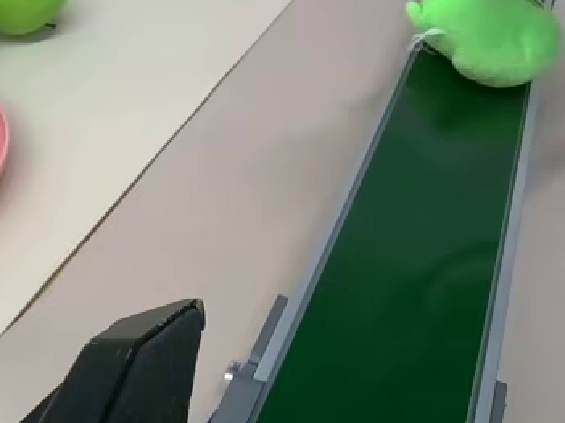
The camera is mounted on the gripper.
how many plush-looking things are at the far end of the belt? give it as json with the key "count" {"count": 1}
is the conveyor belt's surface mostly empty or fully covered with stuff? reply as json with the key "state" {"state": "mostly empty"}
Tell me the distance between the toy located at <485, 26> and the spot at <546, 39>. About 3.8 centimetres apart.
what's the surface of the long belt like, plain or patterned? It's plain and smooth, with no printed pattern on it.
Could you check which is nearer to the camera, the spot at <546, 0> or the spot at <546, 39>? The closer one is the spot at <546, 39>.
How far from the camera would you say the toy located at <485, 26> is? Somewhere near 38.5 centimetres.
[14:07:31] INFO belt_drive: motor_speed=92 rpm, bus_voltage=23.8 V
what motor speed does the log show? The log shows a motor speed of 92 rpm.
I'd like to know which is nearer the camera: the spot at <527, 110> or the spot at <483, 304>. The spot at <483, 304> is the nearer one.
